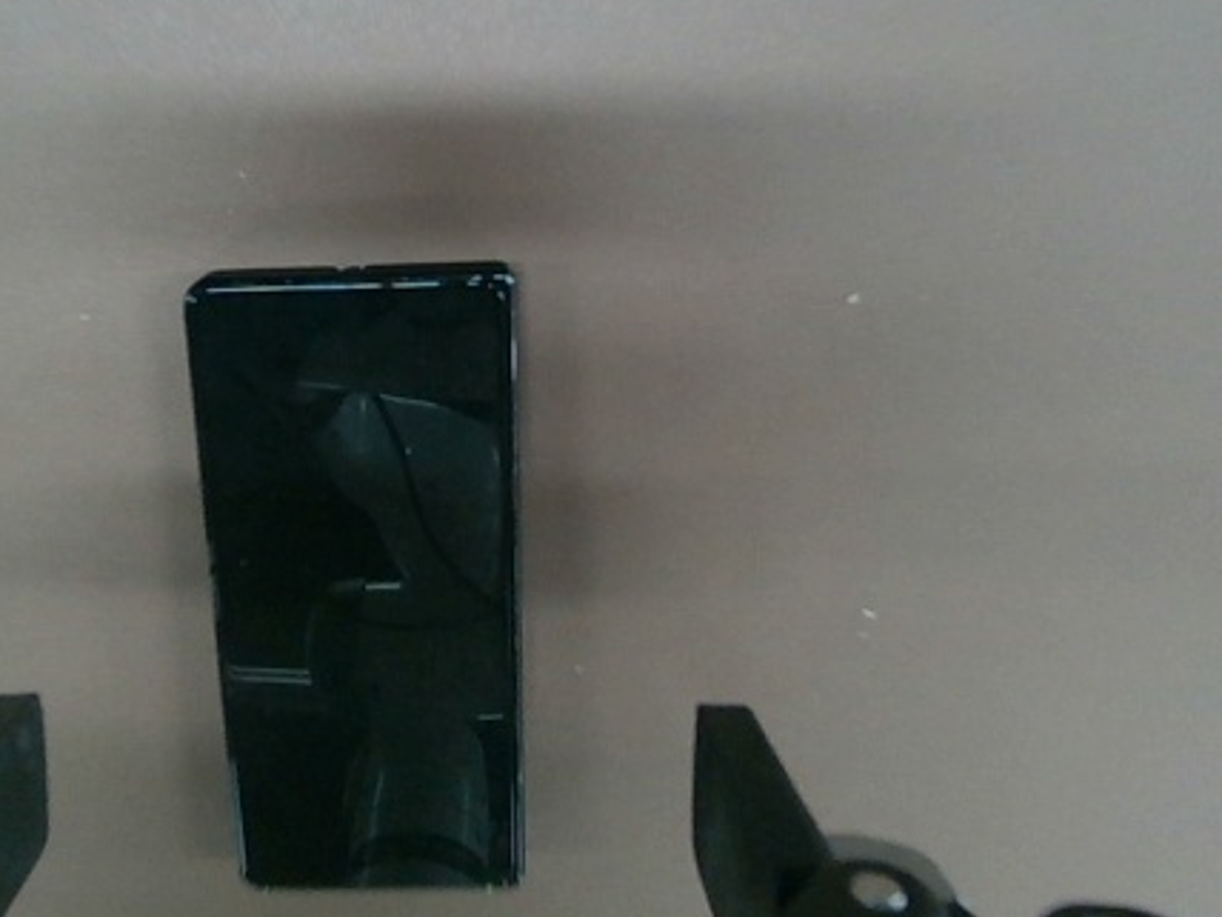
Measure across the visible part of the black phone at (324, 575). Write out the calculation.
Real span: about 6.8 cm
Endpoints: (215, 577), (515, 573)
Span in the image = sqrt((515 - 215)^2 + (577 - 573)^2) = 300 px
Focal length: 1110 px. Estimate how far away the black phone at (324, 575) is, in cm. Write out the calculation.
Depth = focal length * real span / span in the image = 1110 * 6.8 / 300 = 25.2 cm
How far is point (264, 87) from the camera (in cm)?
23.1
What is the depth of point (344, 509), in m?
0.247
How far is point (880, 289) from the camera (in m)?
0.243
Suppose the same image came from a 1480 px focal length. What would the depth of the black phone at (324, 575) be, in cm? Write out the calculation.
Depth = focal length * real span / span in the image = 1480 * 6.8 / 300 = 33.5 cm
